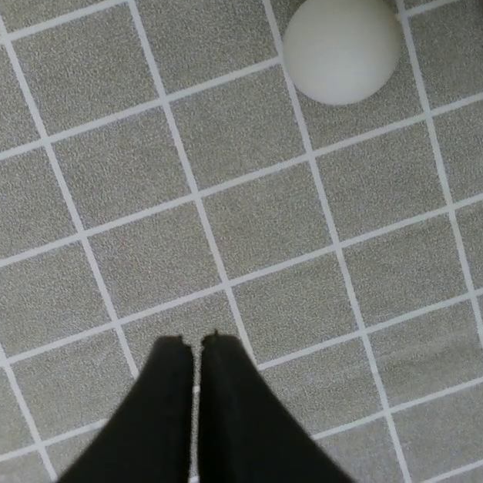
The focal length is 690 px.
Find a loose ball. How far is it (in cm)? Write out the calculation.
Location: (342, 43)
Endpoints: (298, 89), (385, 2)
Size in the image = sqrt((385 - 298)**2 + (89 - 2)**2) = 123 px
True size ~ 4.0 cm
Depth = focal length * true size / size in the image = 690 * 4.0 / 123 = 22.4 cm
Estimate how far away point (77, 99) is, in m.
0.262
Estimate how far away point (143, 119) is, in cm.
26.5
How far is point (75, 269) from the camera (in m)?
0.276
